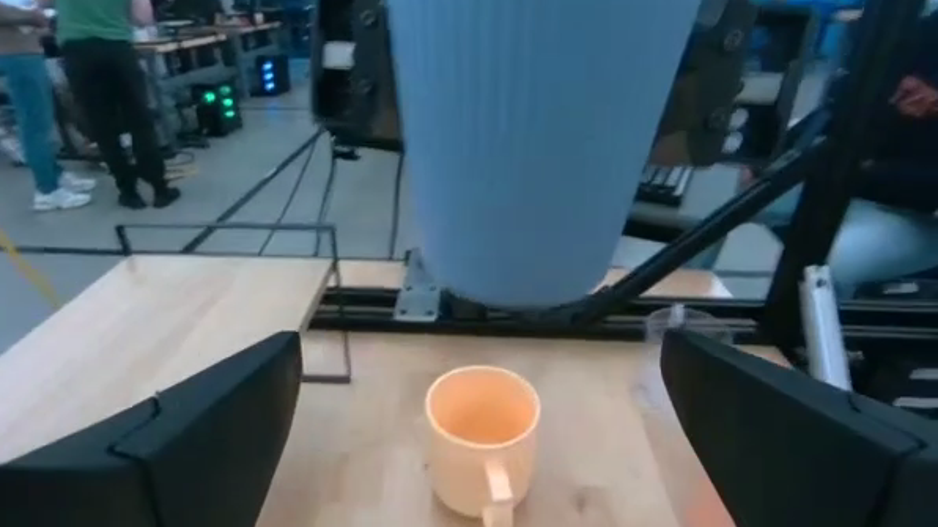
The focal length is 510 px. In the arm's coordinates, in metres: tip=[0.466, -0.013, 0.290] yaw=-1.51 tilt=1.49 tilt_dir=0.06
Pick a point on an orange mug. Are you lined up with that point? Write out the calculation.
Orange mug: pixel (482, 403)
Spot straight below the gripper: below the image
Gap right in the image ≈ 0.024 m
Gap up in the image ≈ 0.243 m
Image right, in the arm's axes = (cos(yaw), sin(yaw)) = (cos(-1.51), sin(-1.51)) = (0.061, -0.998)
Image up, in the arm's axes = (-sin(yaw), cos(yaw)) = (0.998, 0.061)
Move = gap right * image right + gap up * image up = 0.024 * (0.061, -0.998) + 0.243 * (0.998, 0.061) = (0.244, -0.009) m
Goal = tip + move = (0.466, -0.013) + (0.244, -0.009) = (0.710, -0.022) m
Length of the move = sqrt(0.244^2 + (-0.009)^2) = 0.244 m
Lined up (within 0.02 m)? 0.244 >= 0.02, so no
